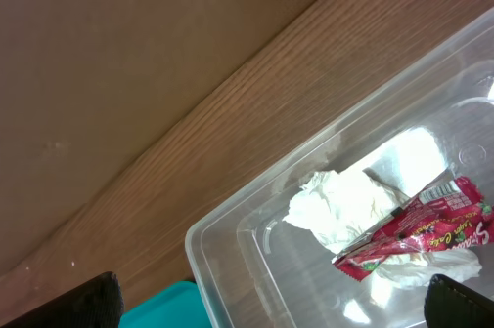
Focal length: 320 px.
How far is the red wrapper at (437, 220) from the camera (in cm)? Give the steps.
True span ≈ 11.4 cm
Edge pixels: (349, 247), (489, 205)
Apparent span = √((489 - 349)² + (247 - 205)²) = 146 px
Depth = focal length · true span / apparent span = 320 · 11.4 / 146 = 25.0 cm
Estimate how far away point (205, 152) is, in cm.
43.4
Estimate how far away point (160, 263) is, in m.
0.462
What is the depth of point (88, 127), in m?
0.391
